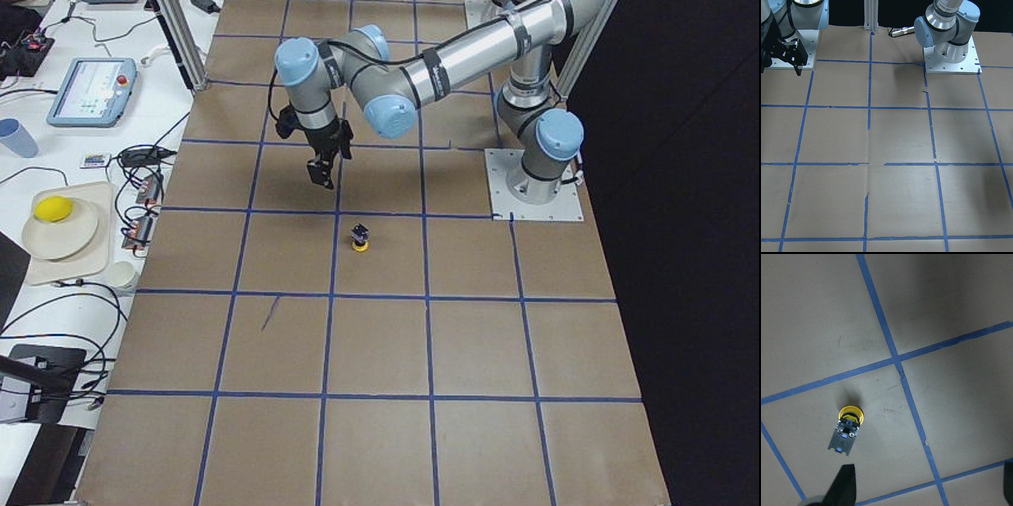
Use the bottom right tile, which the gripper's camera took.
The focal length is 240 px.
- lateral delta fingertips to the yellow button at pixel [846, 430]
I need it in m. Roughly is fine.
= left: 0.10
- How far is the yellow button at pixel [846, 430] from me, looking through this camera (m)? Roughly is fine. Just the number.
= 0.34
